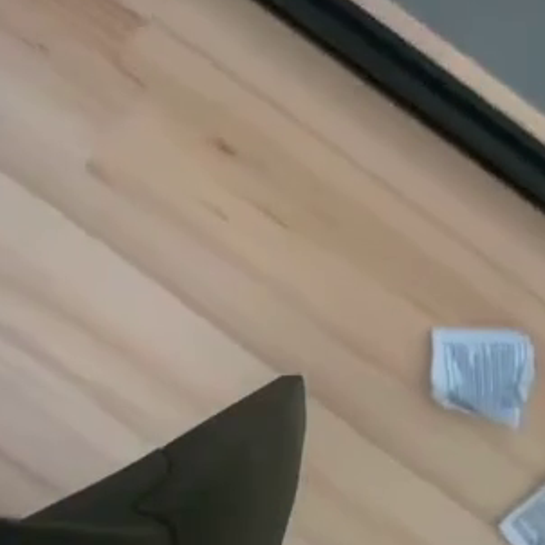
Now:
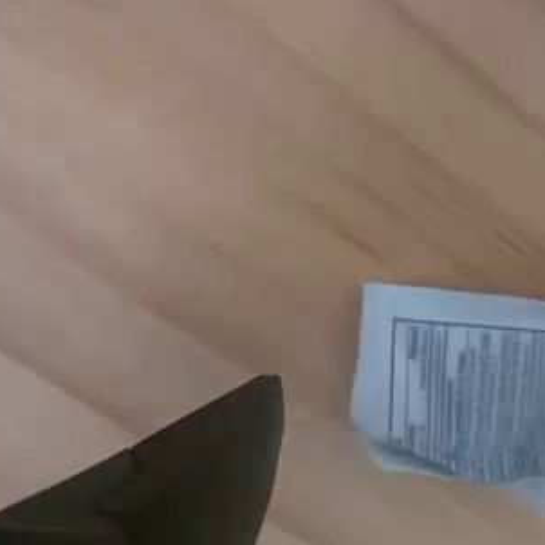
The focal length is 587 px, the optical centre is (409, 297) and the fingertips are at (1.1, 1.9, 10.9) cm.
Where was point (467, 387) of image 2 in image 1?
[478, 369]
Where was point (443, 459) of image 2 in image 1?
[471, 401]
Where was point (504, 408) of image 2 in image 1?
[494, 376]
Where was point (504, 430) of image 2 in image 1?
[495, 387]
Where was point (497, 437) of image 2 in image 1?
[492, 391]
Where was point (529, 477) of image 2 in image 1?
[508, 409]
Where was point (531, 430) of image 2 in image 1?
[506, 387]
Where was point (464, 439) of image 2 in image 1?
[479, 392]
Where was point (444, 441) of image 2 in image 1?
[471, 393]
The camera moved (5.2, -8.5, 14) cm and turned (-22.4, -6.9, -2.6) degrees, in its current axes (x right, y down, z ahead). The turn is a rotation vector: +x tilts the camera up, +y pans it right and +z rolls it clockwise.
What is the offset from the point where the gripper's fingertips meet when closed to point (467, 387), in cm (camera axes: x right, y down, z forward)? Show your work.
Same point in image 1: (478, 369)
Lens distortion: small
Without the rotation = (478, 369) rotated by (22.4, 6.9, 2.6) degrees = (557, 139)
Disparity in y = 139 - 387 = -248 px
Pixels from centre = 139 - 297 = -158 px
Depth = (focal length · move down - pixels from centre · move ahead) / disparity = (587 · (-8.5) - (-158) · 14) / (-248) = (-4989.5 - (-2212)) / (-248) = -2777.5 / (-248) = 11.2 cm
Right of the camera = (x - centre x) · depth / focal length = (467 - 409) · 11.2 / 587 = 1.1 cm
Down from the camera = (y - centre y) · depth / focal length = (387 - 297) · 11.2 / 587 = 1.7 cm
Offset = (right, down, depth) - fingertips = (1.1, 1.7, 11.2) - (1.1, 1.9, 10.9) = (0.0, -0.2, 0.3) cm
Between the fingers? yes
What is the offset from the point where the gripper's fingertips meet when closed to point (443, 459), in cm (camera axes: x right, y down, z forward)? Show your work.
Same point in image 1: (471, 401)
Lens distortion: small
Without the rotation = (471, 401) rotated by (22.4, 6.9, 2.6) degrees = (546, 172)
Disparity in y = 172 - 459 = -287 px
Pixels from centre = 172 - 297 = -125 px
Depth = (focal length · move down - pixels from centre · move ahead) / disparity = (587 · (-8.5) - (-125) · 14) / (-287) = (-4989.5 - (-1750)) / (-287) = -3239.5 / (-287) = 11.3 cm
Right of the camera = (x - centre x) · depth / focal length = (443 - 409) · 11.3 / 587 = 0.7 cm
Down from the camera = (y - centre y) · depth / focal length = (459 - 297) · 11.3 / 587 = 3.1 cm
Offset = (right, down, depth) - fingertips = (0.7, 3.1, 11.3) - (1.1, 1.9, 10.9) = (-0.4, 1.2, 0.4) cm
Between the fingers? maybe
